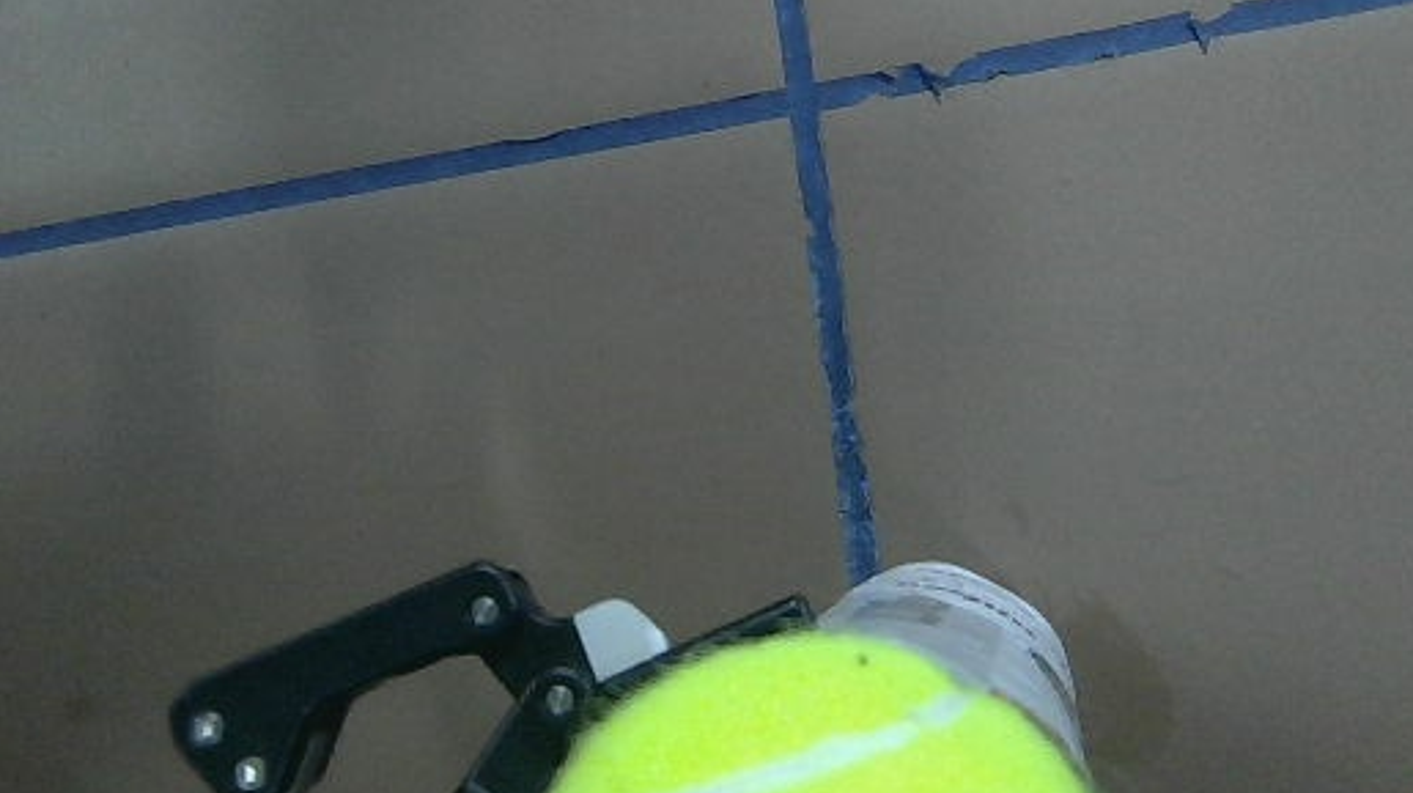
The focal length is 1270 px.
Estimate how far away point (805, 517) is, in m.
0.408
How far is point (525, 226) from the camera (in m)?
0.450
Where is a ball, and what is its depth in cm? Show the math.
Pixel: (805, 761)
Opposite edges: (572, 761), (1071, 761)
Size in the image = 1071 - 572 = 499 px
Real size ≈ 4.8 cm
Depth = focal length · real size / size in the image = 1270 · 4.8 / 499 = 12.2 cm
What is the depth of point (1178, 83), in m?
0.400
